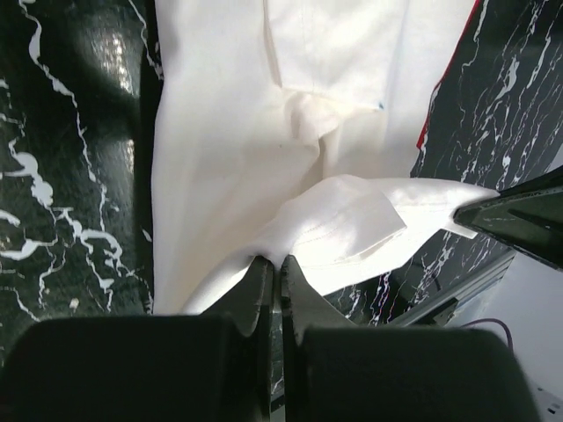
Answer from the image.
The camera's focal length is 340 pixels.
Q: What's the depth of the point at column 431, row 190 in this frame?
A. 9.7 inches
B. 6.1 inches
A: A. 9.7 inches
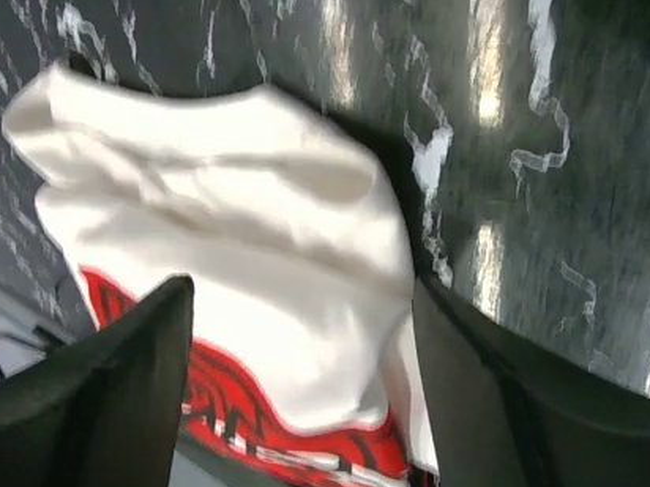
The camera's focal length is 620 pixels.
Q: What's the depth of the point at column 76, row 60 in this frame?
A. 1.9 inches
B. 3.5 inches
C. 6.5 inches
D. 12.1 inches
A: D. 12.1 inches
